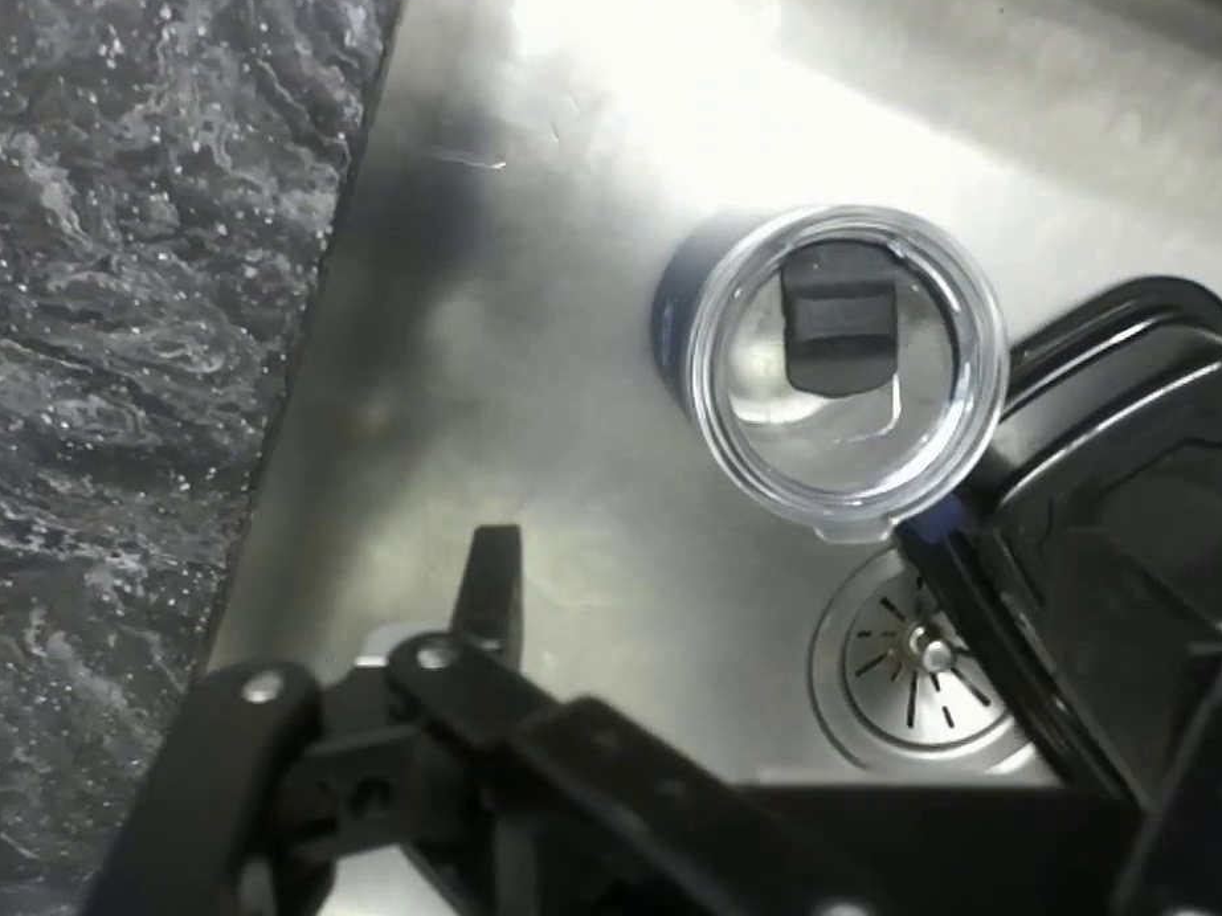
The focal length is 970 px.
Would you mind estimating how wide the dark grey slider is? About 32 mm
Report the depth value at the black Tupperware. About 343 mm
Report the depth value at the dark grey slider. About 268 mm
